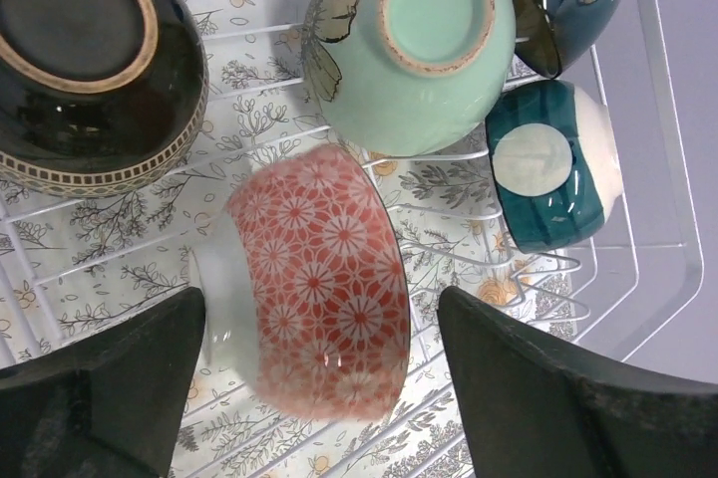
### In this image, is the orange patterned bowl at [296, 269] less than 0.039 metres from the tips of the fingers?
Yep.

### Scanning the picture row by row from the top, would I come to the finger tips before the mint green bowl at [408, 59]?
Nope.

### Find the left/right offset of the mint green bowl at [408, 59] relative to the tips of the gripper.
Right: 38 millimetres.

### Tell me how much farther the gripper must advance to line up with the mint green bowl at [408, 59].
About 103 millimetres.

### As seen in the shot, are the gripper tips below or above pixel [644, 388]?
Above.

